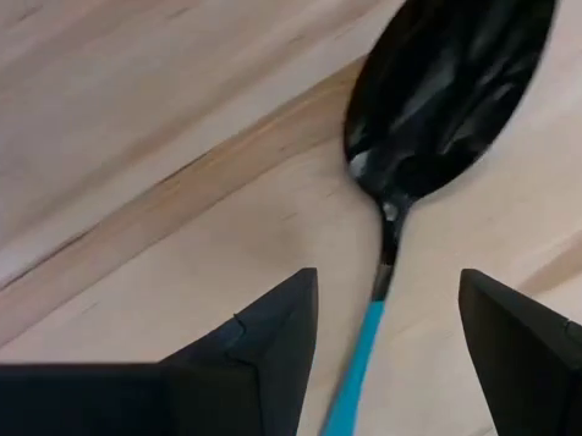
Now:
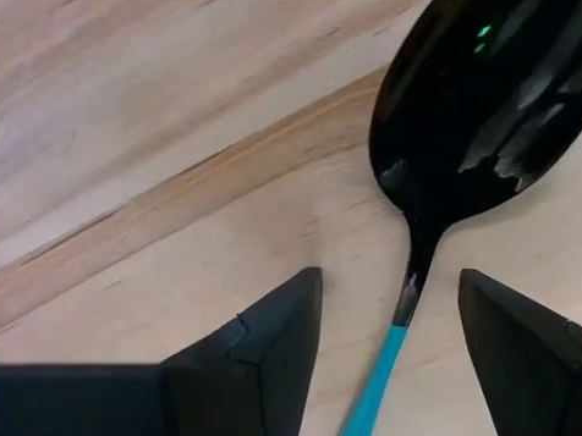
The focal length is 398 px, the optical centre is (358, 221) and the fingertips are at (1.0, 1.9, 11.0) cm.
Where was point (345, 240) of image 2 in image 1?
[322, 229]
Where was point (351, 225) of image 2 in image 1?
[326, 214]
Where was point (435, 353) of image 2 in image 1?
[409, 321]
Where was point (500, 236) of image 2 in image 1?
[455, 206]
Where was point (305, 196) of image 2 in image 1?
[281, 192]
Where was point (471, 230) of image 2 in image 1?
[430, 205]
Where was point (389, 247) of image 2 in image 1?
[361, 230]
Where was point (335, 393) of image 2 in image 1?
[319, 380]
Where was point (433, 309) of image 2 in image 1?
[406, 280]
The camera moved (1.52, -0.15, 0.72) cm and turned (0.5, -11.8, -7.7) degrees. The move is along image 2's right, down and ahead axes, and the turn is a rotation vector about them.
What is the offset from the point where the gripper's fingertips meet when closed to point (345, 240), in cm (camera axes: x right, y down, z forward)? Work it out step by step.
In image 1: (322, 229)
Lens distortion: small
Without the rotation = (322, 229) rotated by (-0.5, 11.8, 7.7) degrees = (403, 233)
Disparity in x = 403 - 345 = 58 px
Pixels from centre = 403 - 358 = 45 px
Depth = (focal length * move right - pixels from centre * move ahead) / disparity = (398 * 1.52 - 45 * 0.72) / 58 = (604.96 - 32.4) / 58 = 572.56 / 58 = 9.9 cm
Right of the camera = (x - centre x) * depth / focal length = (345 - 358) * 9.9 / 398 = -0.3 cm
Down from the camera = (y - centre y) * depth / focal length = (240 - 221) * 9.9 / 398 = 0.5 cm
Offset = (right, down, depth) - fingertips = (-0.3, 0.5, 9.9) - (1.0, 1.9, 11.0) = (-1.3, -1.4, -1.1) cm
Between the fingers? maybe
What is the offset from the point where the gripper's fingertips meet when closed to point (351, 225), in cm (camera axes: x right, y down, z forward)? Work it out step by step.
In image 1: (326, 214)
Lens distortion: small
Without the rotation = (326, 214) rotated by (-0.5, 11.8, 7.7) degrees = (409, 219)
Disparity in x = 409 - 351 = 58 px
Pixels from centre = 409 - 358 = 51 px
Depth = (focal length * move right - pixels from centre * move ahead) / disparity = (398 * 1.52 - 51 * 0.72) / 58 = (604.96 - 36.72) / 58 = 568.24 / 58 = 9.8 cm
Right of the camera = (x - centre x) * depth / focal length = (351 - 358) * 9.8 / 398 = -0.2 cm
Down from the camera = (y - centre y) * depth / focal length = (225 - 221) * 9.8 / 398 = 0.1 cm
Offset = (right, down, depth) - fingertips = (-0.2, 0.1, 9.8) - (1.0, 1.9, 11.0) = (-1.2, -1.8, -1.2) cm
Between the fingers? no
